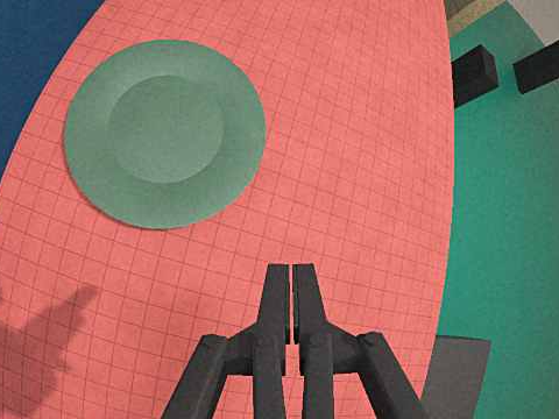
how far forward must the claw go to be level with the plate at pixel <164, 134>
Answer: Looking down the gripper's axis, the fingertips are behind the plate by 249 millimeters.
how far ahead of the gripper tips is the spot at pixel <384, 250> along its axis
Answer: Looking down the gripper's axis, the fingertips are behind the spot at pixel <384, 250> by 271 millimeters.
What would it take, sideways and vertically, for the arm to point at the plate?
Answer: In the wrist camera view, aligning the jaws with the plate takes a move of 147 millimeters to the left and 9 millimeters up.
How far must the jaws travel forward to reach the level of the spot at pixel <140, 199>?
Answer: The remaining forward travel before the fingers are even with the spot at pixel <140, 199> is 191 millimeters.
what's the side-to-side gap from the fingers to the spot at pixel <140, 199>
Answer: The horizontal offset in the image from the tool tip to the spot at pixel <140, 199> is 164 millimeters to the left.
